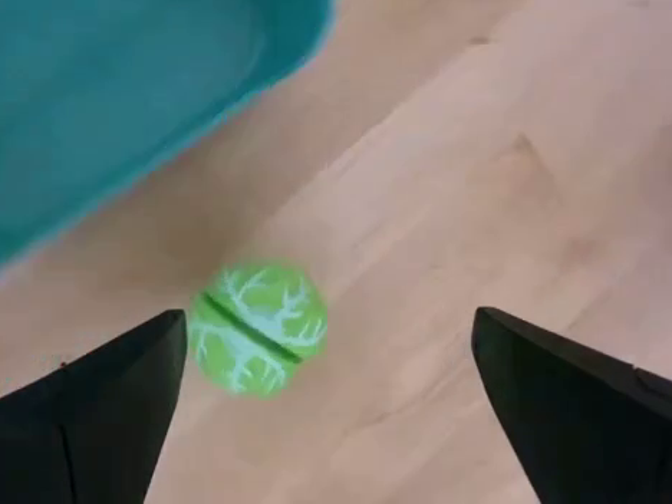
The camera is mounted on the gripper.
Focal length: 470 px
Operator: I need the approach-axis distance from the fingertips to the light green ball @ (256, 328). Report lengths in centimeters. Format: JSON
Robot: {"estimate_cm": 4.5}
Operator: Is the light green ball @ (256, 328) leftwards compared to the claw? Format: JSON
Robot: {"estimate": true}
